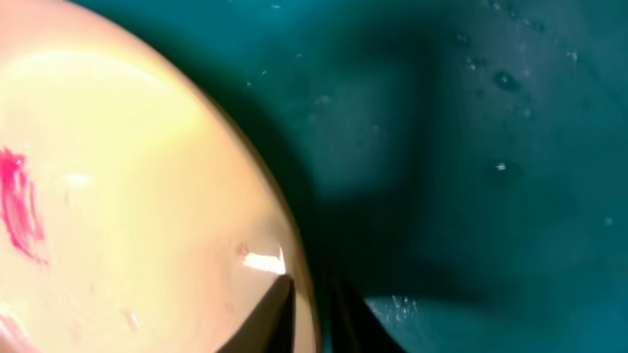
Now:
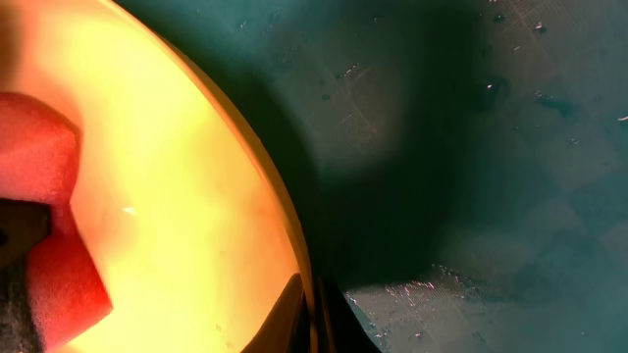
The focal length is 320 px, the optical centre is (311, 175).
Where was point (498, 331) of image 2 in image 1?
out of view
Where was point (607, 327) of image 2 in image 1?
out of view
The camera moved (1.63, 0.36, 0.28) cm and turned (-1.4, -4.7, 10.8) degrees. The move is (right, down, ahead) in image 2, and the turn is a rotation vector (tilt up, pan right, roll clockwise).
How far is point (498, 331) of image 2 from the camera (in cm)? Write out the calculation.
Match in image 1: out of view, so can't triangulate
Depth ≈ 9.2 cm
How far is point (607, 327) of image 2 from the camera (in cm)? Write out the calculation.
Match in image 1: out of view, so can't triangulate
Depth ≈ 8.2 cm
